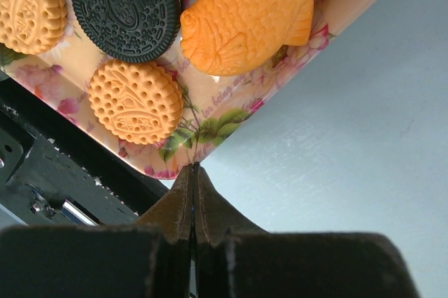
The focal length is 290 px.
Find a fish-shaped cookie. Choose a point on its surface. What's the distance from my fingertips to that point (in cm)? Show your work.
Where the fingertips would meet: at (193, 171), depth ≈ 14.9 cm
Fish-shaped cookie: at (249, 17), depth ≈ 10.8 cm
Ahead = object depth - fingertip depth = 10.8 - 14.9 = -4.1 cm
Right of the fingertips ≈ 2.2 cm
Down from the fingertips ≈ -6.2 cm
Distance = √(ahead² + right² + down²) = √((-4.1)² + 2.2² + (-6.2)²) = 7.8 cm
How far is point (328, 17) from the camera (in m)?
0.11
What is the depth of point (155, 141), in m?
0.16
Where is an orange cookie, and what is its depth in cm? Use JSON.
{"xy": [136, 94], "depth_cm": 14.9}
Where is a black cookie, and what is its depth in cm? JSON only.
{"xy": [128, 8], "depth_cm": 12.0}
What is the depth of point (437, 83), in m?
0.10
